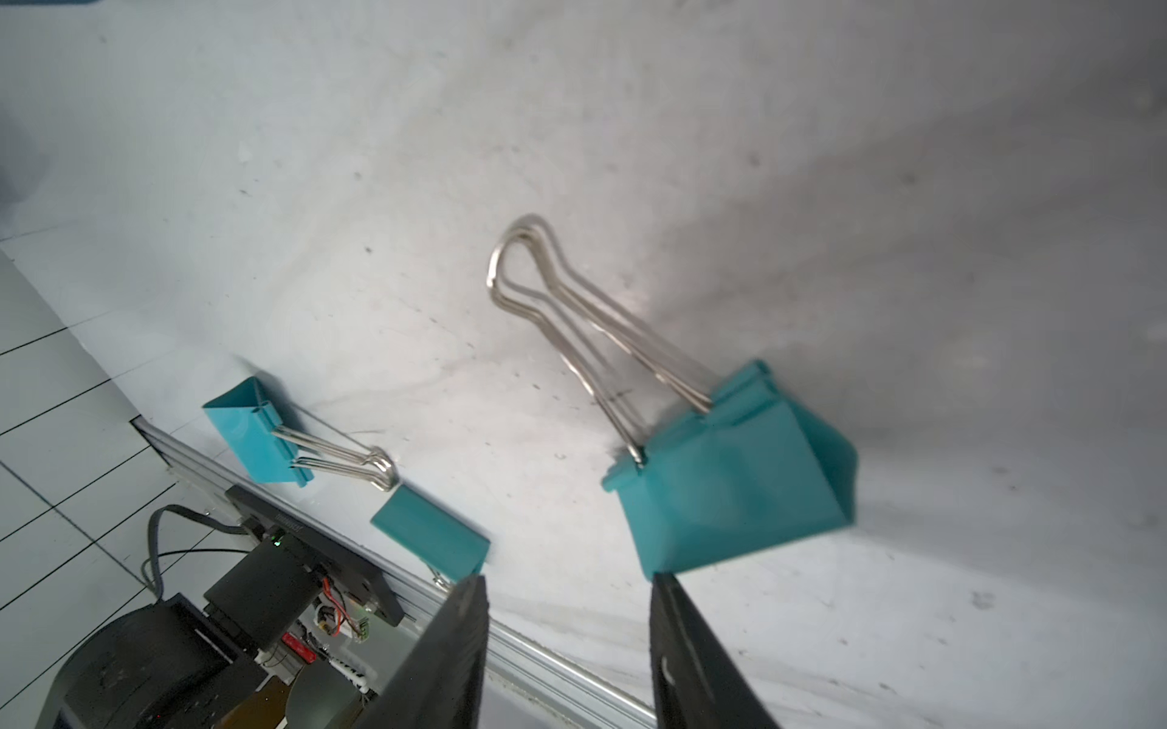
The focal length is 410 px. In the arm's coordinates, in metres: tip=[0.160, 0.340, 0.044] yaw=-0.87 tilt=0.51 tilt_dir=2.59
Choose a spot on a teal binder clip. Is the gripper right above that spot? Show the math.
Teal binder clip: pixel (423, 527)
Spot straight below the gripper: (623, 495)
Error right in the image ~ -0.084 m
Error up in the image ~ -0.060 m
Image right, in the arm's axes = (cos(yaw), sin(yaw)) = (cos(-0.87), sin(-0.87)) = (0.645, -0.764)
Image up, in the arm's axes = (-sin(yaw), cos(yaw)) = (0.764, 0.645)
Move = error right * image right + error up * image up = -0.084 * (0.645, -0.764) + (-0.060) * (0.764, 0.645) = (-0.100, 0.025) m
New position = tip + move = (0.160, 0.340) + (-0.100, 0.025) = (0.060, 0.365) m
Distance to move = sqrt((-0.100)**2 + 0.025**2) = 0.103 m
Lined up (within 0.02 m)? 0.103 >= 0.02, so no
